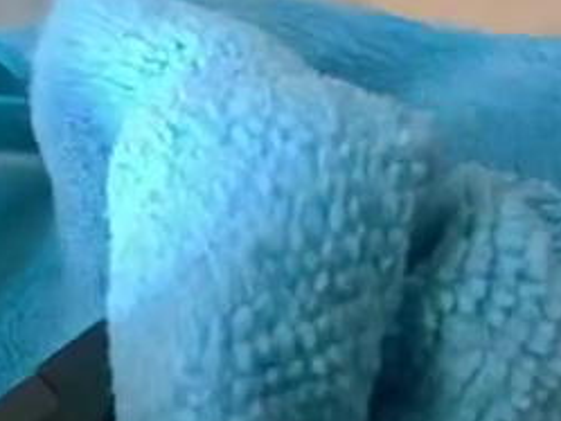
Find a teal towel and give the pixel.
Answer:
[354, 278]

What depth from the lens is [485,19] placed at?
22.9 cm

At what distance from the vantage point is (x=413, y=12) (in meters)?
0.226

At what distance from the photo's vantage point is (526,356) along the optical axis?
0.069 m

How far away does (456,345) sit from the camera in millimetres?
70

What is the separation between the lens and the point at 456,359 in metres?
0.070

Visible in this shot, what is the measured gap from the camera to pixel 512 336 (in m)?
0.070

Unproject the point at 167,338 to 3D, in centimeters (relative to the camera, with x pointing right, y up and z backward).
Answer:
(-1.0, -1.2, -6.6)

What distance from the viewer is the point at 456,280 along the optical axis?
0.072m

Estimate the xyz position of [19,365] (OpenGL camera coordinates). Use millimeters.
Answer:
(-43, -25, -117)

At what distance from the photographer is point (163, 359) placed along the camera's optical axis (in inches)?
2.57
